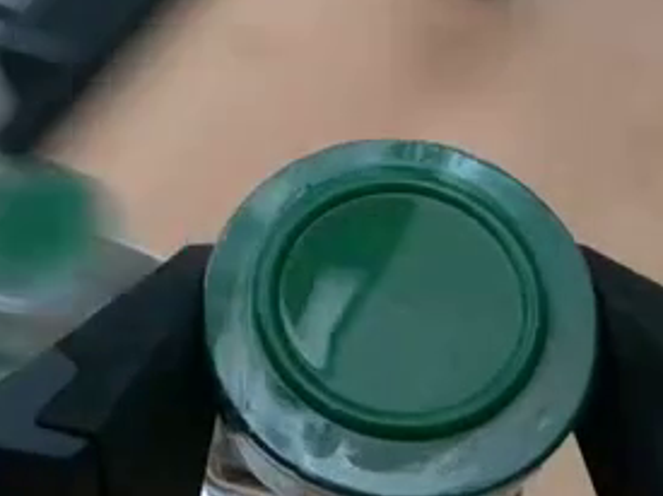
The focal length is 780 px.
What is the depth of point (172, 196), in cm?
36.1
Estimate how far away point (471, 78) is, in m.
0.410
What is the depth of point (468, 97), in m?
0.401
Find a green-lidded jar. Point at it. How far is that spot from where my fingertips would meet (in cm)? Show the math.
Where the fingertips would meet: pixel (382, 294), depth ~ 11.0 cm
Green-lidded jar: pixel (403, 321), depth ~ 8.1 cm
Ahead = object depth - fingertip depth = 8.1 - 11.0 = -2.9 cm
Right of the fingertips ~ 0.0 cm
Down from the fingertips ~ -0.2 cm
Straight-line distance = sqrt(ahead**2 + right**2 + down**2) = sqrt((-2.9)**2 + 0.0**2 + (-0.2)**2) = 2.9 cm
